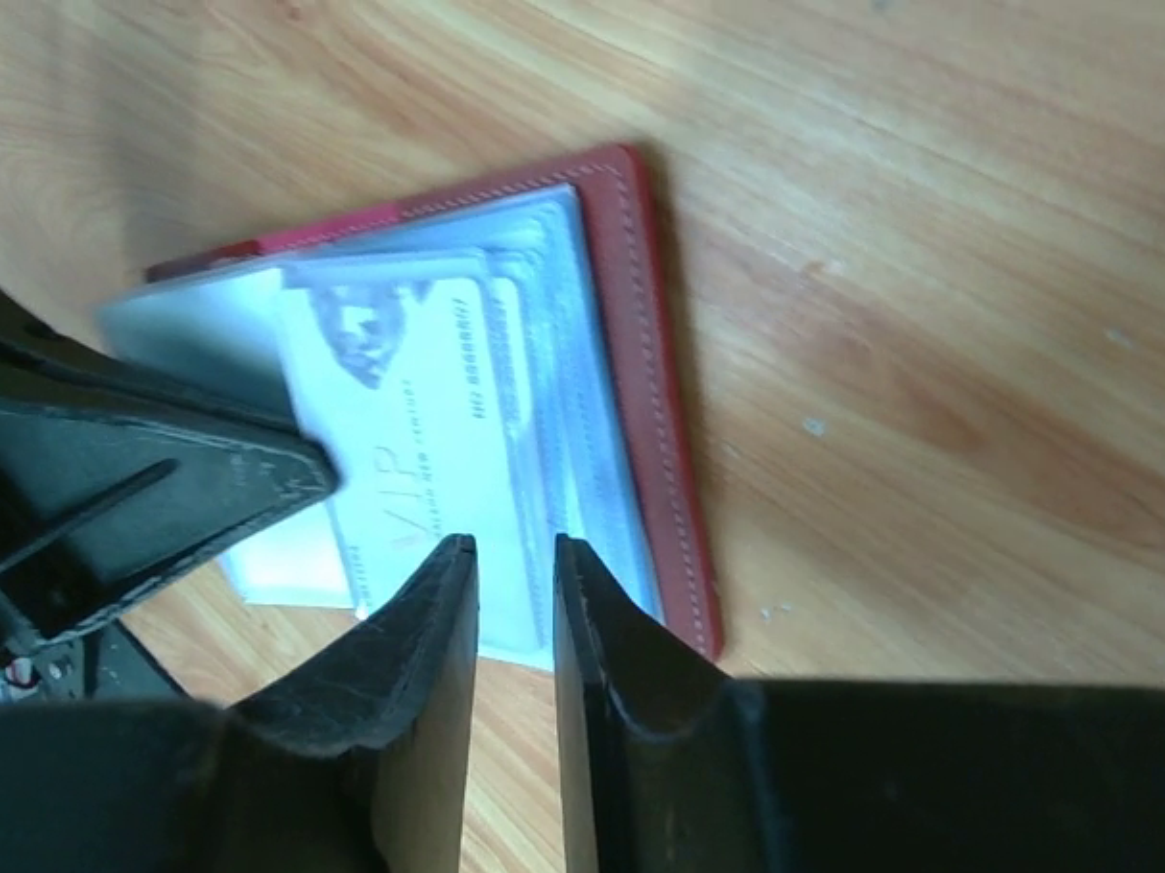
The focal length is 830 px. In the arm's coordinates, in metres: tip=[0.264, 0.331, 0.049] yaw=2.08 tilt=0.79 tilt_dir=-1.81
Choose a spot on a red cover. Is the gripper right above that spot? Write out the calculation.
Red cover: at (603, 171)
Spot straight below the gripper: (552, 511)
Gap right in the picture ≈ 0.006 m
Gap up in the picture ≈ 0.064 m
Picture right, in the arm's axes = (cos(yaw), sin(yaw)) = (cos(2.08), sin(2.08)) = (-0.487, 0.873)
Picture up, in the arm's axes = (-sin(yaw), cos(yaw)) = (-0.873, -0.487)
Move = gap right × picture right + gap up × picture up = 0.006 × (-0.487, 0.873) + 0.064 × (-0.873, -0.487) = (-0.059, -0.026) m
New position = tip + move = (0.264, 0.331) + (-0.059, -0.026) = (0.205, 0.305) m
Length of the move = √((-0.059)² + (-0.026)²) = 0.064 m
Lined up (within 0.02 m)? 0.064 ≥ 0.02, so no
